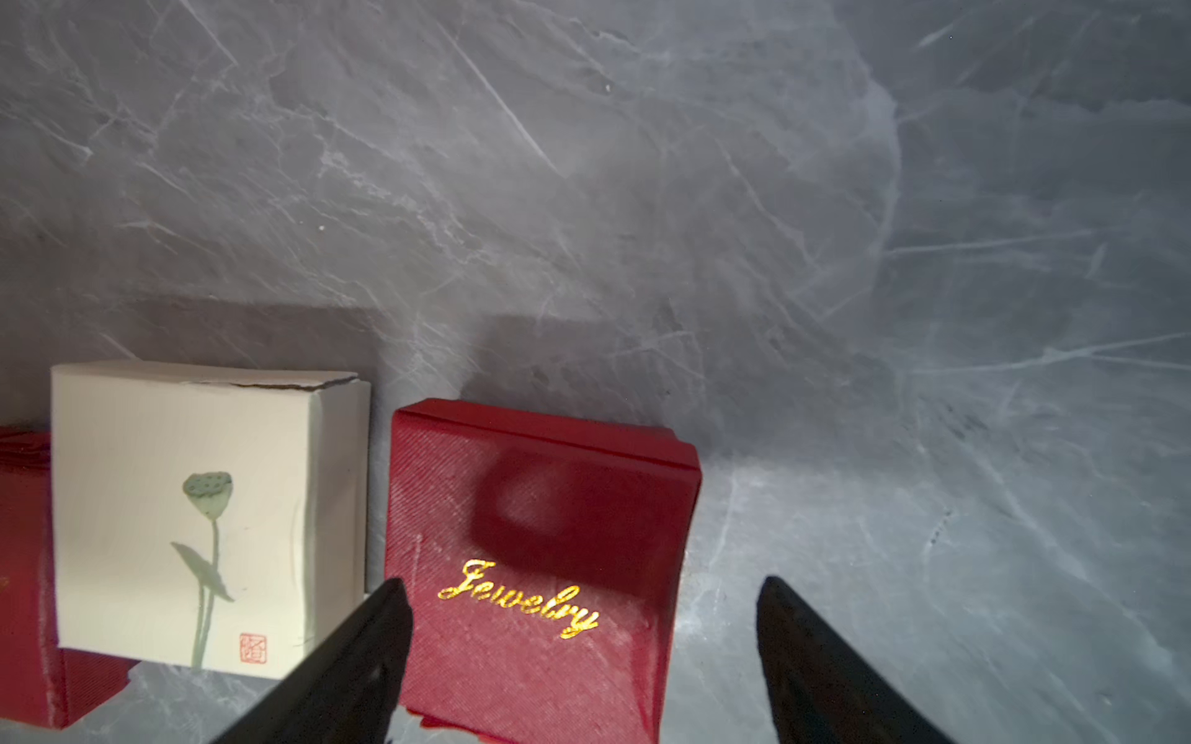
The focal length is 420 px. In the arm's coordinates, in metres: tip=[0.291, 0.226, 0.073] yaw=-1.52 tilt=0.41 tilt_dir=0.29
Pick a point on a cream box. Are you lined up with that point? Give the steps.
Cream box: pixel (181, 503)
Spot straight below the gripper: (591, 562)
Offset right in the image: about -0.128 m
Offset up in the image: about 0.006 m
Image right, in the arm's axes = (cos(yaw), sin(yaw)) = (cos(-1.52), sin(-1.52)) = (0.051, -0.999)
Image up, in the arm's axes = (-sin(yaw), cos(yaw)) = (0.999, 0.051)
Move = offset right * image right + offset up * image up = -0.128 * (0.051, -0.999) + 0.006 * (0.999, 0.051) = (-0.001, 0.128) m
New position = tip + move = (0.291, 0.226) + (-0.001, 0.128) = (0.290, 0.354) m
Length of the move = sqrt((-0.001)^2 + 0.128^2) = 0.128 m
Lined up (within 0.02 m)? 0.128 >= 0.02, so no
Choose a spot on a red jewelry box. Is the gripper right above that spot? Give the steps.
Red jewelry box: pixel (542, 567)
Spot straight below the gripper: (591, 562)
Offset right in the image: about -0.014 m
Offset up in the image: about -0.002 m
Image right, in the arm's axes = (cos(yaw), sin(yaw)) = (cos(-1.52), sin(-1.52)) = (0.051, -0.999)
Image up, in the arm's axes = (-sin(yaw), cos(yaw)) = (0.999, 0.051)
Move = offset right * image right + offset up * image up = -0.014 * (0.051, -0.999) + (-0.002) * (0.999, 0.051) = (-0.003, 0.014) m
New position = tip + move = (0.291, 0.226) + (-0.003, 0.014) = (0.288, 0.240) m
Length of the move = sqrt((-0.003)^2 + 0.014^2) = 0.014 m
Lined up (within 0.02 m)? 0.014 < 0.02, so yes
